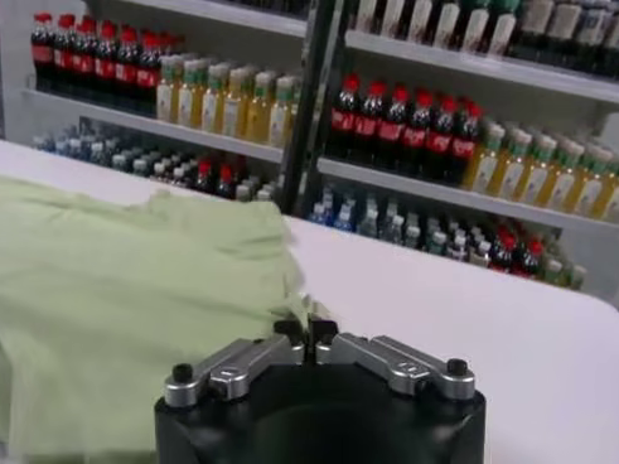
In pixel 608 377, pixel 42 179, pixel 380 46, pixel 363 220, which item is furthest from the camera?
pixel 363 220

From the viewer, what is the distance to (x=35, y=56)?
1.30m

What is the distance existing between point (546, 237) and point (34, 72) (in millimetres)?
1811

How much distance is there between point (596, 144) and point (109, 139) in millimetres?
1602

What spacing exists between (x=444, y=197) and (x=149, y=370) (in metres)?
1.10

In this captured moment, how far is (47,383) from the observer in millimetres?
240

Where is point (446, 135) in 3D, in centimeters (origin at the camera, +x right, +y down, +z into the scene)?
(39.2, -27.5, 120.9)

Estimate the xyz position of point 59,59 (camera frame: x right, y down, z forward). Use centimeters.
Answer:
(-78.4, -54.0, 128.1)

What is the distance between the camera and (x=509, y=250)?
1.27 metres

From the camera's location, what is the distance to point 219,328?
12.73 inches

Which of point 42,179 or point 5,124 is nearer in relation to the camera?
point 42,179

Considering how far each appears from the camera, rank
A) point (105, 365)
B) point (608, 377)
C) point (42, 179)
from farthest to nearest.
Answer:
point (42, 179)
point (608, 377)
point (105, 365)

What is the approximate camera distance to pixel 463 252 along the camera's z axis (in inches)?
50.36

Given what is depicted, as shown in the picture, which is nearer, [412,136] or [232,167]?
[412,136]

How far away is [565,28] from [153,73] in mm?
1155

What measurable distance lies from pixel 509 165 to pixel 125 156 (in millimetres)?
1210

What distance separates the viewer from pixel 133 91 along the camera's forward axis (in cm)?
129.8

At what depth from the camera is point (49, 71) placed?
4.295ft

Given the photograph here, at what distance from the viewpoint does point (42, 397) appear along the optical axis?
23.3 centimetres

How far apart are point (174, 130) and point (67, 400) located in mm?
1153

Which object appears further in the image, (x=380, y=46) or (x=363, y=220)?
(x=363, y=220)

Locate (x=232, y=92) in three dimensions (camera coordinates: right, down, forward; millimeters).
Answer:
(-233, -419, 1253)

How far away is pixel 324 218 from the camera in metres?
1.33
